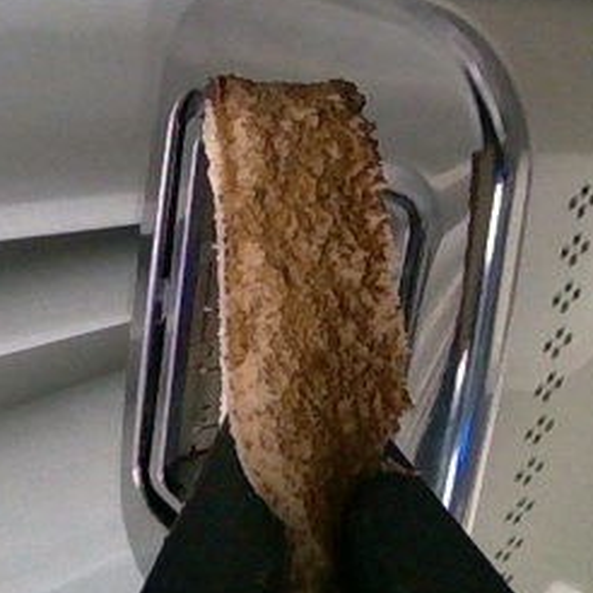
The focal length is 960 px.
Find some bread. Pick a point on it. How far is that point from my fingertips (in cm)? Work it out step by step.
Where the fingertips would meet: at (262, 403), depth: about 10.0 cm
Bread: at (312, 326), depth: about 8.5 cm
Ahead = object depth - fingertip depth = 8.5 - 10.0 = -1.5 cm
Right of the fingertips: about 0.3 cm
Down from the fingertips: about -1.0 cm
Straight-line distance = sqrt(ahead^2 + right^2 + down^2) = sqrt((-1.5)^2 + 0.3^2 + (-1.0)^2) = 1.8 cm
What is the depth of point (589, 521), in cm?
31.2
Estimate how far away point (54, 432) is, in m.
0.438
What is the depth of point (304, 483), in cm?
8.4
